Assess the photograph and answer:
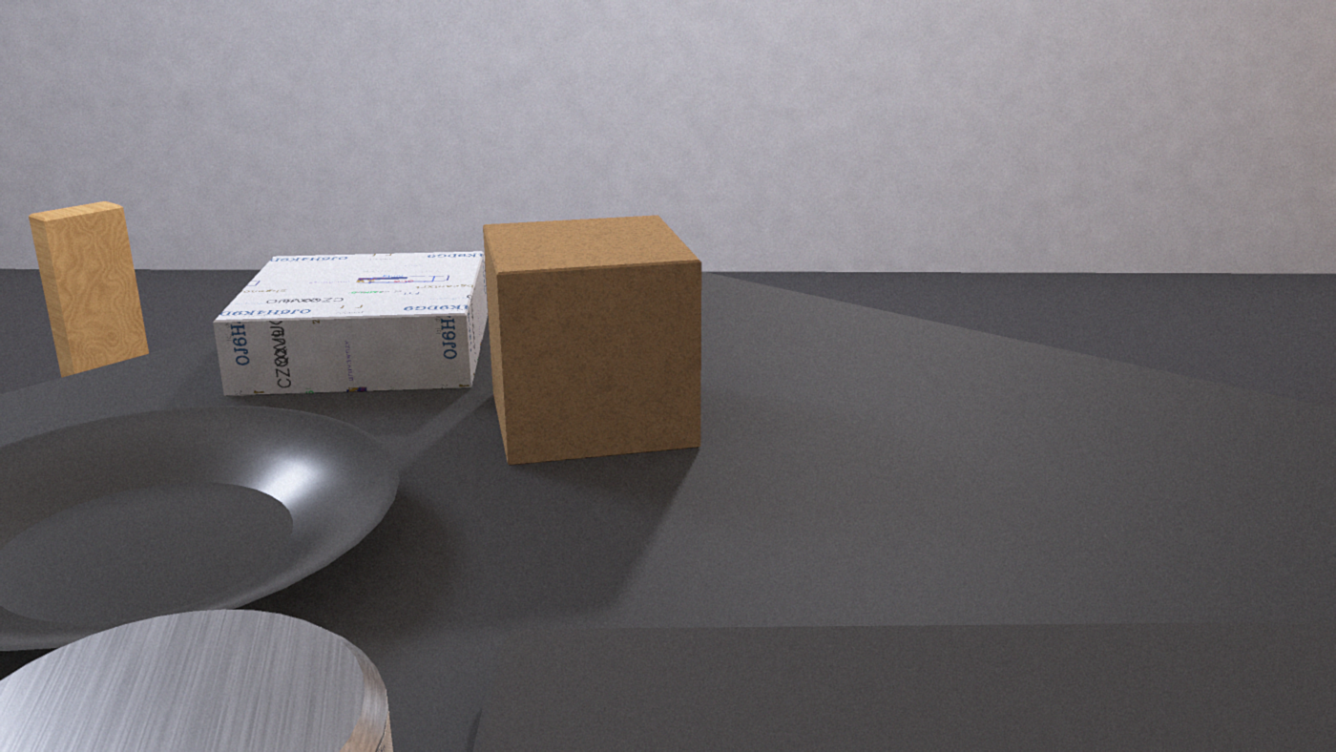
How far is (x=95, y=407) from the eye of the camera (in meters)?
0.458

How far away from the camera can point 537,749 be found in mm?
246

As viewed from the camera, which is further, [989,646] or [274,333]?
[274,333]

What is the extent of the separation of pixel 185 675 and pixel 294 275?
1.015ft

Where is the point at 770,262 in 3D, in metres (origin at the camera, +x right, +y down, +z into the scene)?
(0.327, -0.361, 3.683)

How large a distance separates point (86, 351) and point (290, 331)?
1805mm

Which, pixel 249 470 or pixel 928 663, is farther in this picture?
pixel 249 470

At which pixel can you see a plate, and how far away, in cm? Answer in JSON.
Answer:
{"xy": [177, 514], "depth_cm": 36.3}

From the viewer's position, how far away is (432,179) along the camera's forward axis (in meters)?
3.620

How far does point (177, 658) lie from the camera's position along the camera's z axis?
9.37 inches

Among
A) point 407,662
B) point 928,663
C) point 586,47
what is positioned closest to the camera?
point 928,663

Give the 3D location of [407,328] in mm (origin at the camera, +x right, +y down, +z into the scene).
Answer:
(-104, -19, 462)

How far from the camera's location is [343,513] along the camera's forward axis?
34.5cm

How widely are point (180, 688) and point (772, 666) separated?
0.129 m

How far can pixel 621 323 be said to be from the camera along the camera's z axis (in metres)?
0.395

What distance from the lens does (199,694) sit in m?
0.227

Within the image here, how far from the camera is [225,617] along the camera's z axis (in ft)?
0.827
